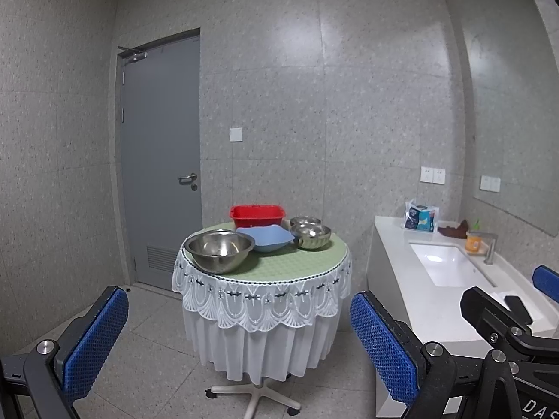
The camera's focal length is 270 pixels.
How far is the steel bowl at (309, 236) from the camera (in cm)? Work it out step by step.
Physical span ≈ 11.7 cm
Opposite edges: (295, 236), (330, 236)
Span in pixels = 330 − 295 = 35 px
Distance from the camera = focal length × physical span / span in pixels = 270 × 11.7 / 35 = 90.3 cm
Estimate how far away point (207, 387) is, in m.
1.236
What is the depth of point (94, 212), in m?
2.111
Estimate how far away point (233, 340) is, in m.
0.756
